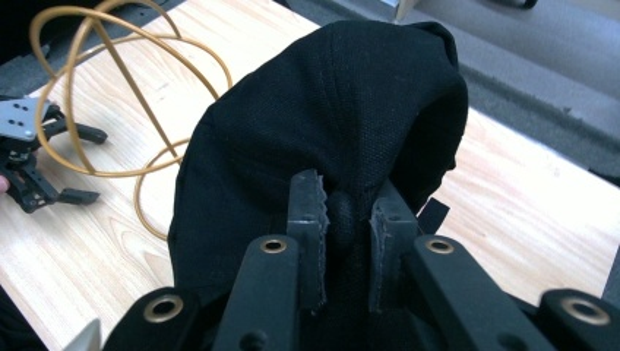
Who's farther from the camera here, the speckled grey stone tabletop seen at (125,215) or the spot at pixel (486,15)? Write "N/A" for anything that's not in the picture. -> N/A
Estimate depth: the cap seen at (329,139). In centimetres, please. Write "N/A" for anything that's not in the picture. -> 10.7 cm.
